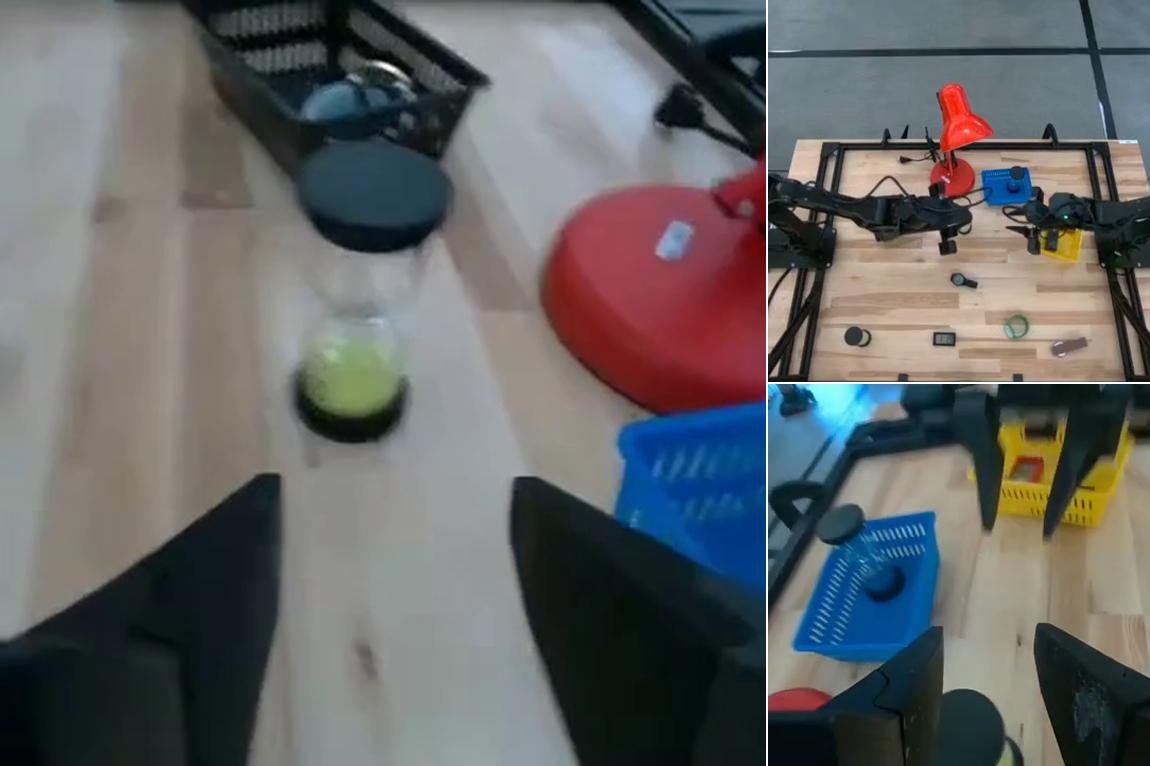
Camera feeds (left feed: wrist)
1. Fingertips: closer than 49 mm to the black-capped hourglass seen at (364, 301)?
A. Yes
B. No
B. No
